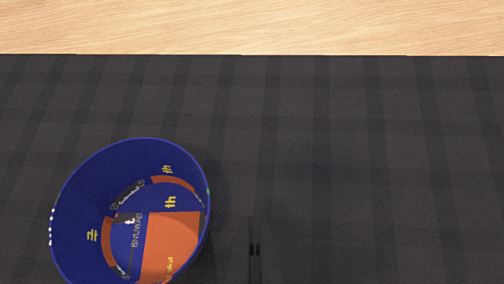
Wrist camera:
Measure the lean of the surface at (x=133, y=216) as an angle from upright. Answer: Roughly 90°
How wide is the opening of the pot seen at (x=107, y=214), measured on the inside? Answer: Roughly 0.10 metres
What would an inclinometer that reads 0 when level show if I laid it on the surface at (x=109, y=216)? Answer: Roughly 72°
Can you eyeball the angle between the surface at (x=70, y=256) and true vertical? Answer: Roughly 12°
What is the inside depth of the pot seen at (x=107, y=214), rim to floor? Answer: Roughly 0.05 metres
